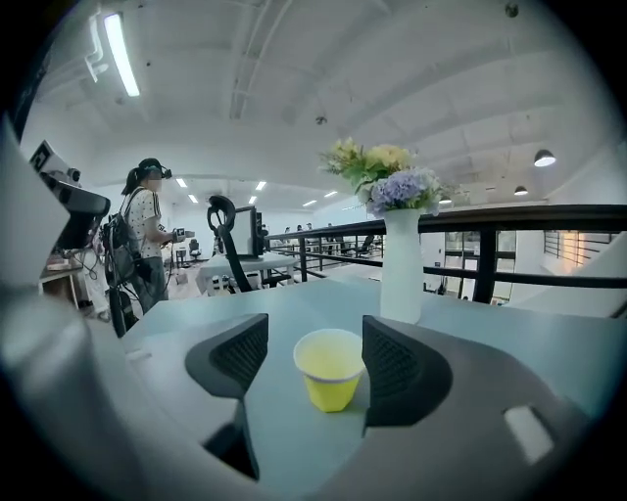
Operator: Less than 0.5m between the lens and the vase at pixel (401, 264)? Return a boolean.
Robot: true
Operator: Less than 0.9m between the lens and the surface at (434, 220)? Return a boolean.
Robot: true
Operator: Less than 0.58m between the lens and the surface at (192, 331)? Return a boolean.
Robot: true
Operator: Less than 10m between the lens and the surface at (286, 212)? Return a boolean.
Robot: true
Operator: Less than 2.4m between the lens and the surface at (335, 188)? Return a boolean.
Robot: false
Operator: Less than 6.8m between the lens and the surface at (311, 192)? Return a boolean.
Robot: true
